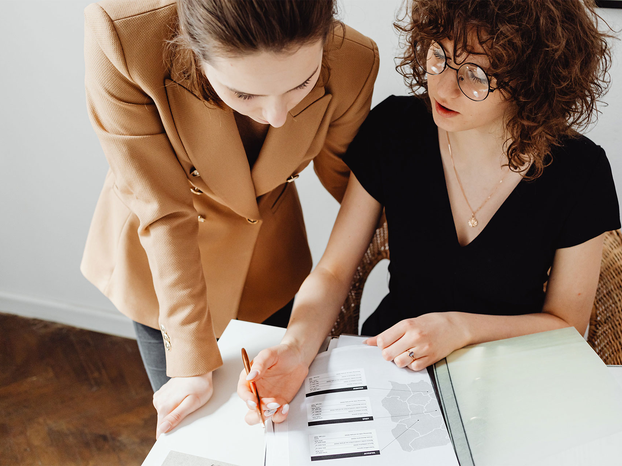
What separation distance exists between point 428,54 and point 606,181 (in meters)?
0.47

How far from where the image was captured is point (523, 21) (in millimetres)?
878

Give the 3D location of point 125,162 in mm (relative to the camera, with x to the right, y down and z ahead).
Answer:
(-349, -133, 971)

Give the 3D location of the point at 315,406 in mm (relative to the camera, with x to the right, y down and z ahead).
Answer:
(8, 298, 872)

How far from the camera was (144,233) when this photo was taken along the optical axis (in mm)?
1053

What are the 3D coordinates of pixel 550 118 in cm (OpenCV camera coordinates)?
(47, -22, 98)

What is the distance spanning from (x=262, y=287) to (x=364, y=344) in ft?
1.54

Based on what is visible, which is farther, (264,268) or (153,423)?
(153,423)

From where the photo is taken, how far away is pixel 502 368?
90cm

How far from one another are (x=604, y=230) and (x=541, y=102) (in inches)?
12.4

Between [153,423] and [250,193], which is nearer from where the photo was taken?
[250,193]

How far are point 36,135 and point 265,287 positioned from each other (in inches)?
49.9

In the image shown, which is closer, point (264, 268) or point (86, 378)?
point (264, 268)

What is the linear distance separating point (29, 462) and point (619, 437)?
1880 millimetres

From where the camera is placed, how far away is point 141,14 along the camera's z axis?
2.90ft

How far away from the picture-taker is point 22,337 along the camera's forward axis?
2401 millimetres

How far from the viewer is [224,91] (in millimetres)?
817

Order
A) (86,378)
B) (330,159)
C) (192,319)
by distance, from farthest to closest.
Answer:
(86,378) > (330,159) > (192,319)

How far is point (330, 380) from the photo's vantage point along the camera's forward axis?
923 mm

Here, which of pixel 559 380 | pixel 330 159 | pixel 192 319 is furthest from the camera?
pixel 330 159

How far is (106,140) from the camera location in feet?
3.19

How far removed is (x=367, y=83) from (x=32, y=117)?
1497 millimetres

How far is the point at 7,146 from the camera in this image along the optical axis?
2118mm
